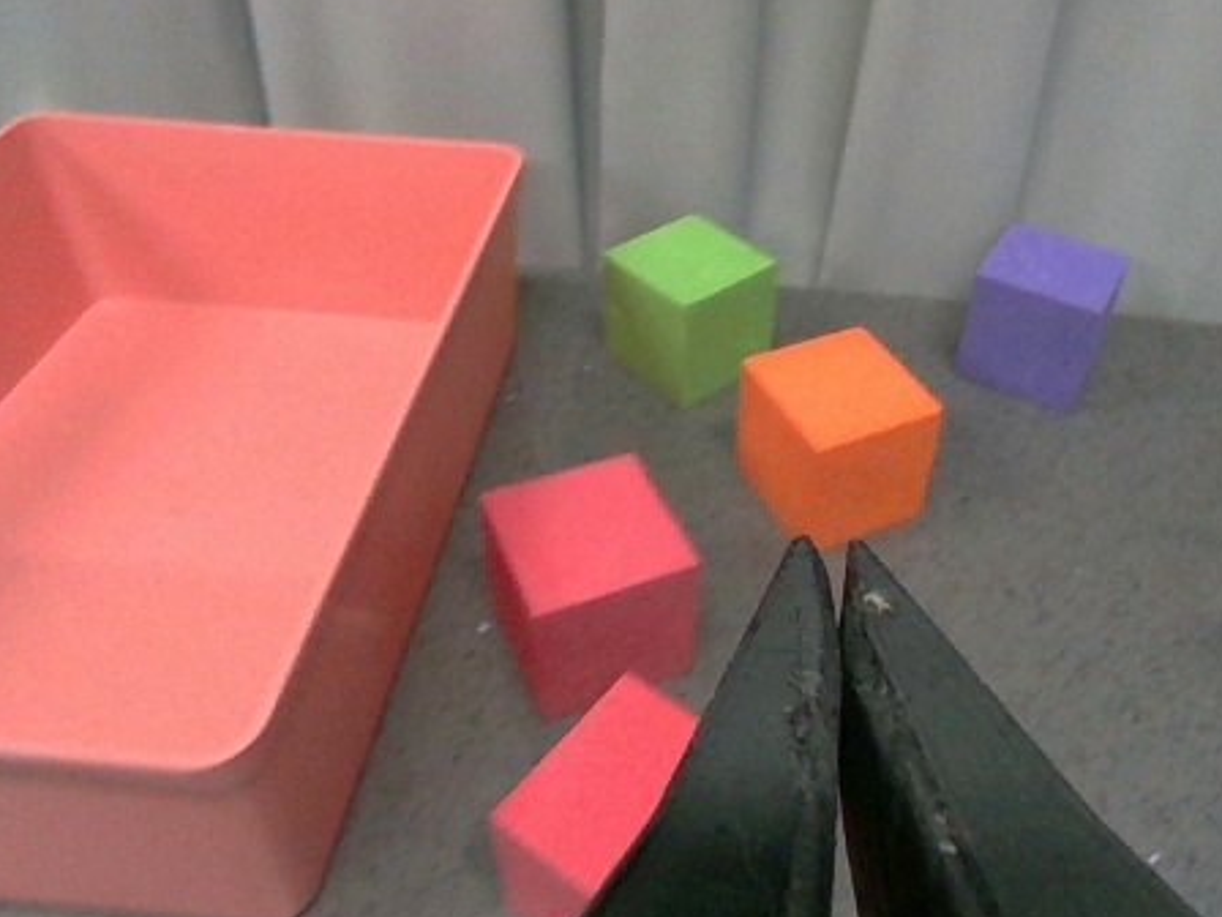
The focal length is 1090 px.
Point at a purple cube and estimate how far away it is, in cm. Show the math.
Pixel: (1046, 285)
Endpoints: (1010, 390), (1064, 236)
Size in pixels = sqrt((1064 - 1010)**2 + (390 - 236)**2) = 163 px
Real size ~ 8.1 cm
Depth = focal length * real size / size in pixels = 1090 * 8.1 / 163 = 54.2 cm
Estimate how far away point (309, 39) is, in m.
0.56
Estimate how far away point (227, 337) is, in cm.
55.0
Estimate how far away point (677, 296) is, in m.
0.50
